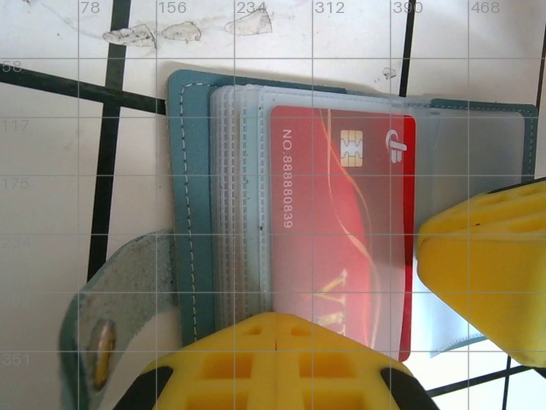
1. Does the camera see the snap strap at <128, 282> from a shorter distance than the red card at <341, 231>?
yes
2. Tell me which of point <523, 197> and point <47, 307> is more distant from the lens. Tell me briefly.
Point <523, 197>.
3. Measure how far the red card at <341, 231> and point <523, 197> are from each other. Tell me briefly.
I get 6cm.
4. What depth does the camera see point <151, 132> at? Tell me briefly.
It's about 9cm away.
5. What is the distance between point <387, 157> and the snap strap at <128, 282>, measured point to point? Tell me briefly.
~8cm
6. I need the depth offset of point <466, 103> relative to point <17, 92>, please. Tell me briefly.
6cm more distance.
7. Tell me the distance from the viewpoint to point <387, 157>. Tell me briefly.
Somewhere near 11cm.
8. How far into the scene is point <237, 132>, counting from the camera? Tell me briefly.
It's about 9cm away.
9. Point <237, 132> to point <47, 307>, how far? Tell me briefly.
approx 6cm
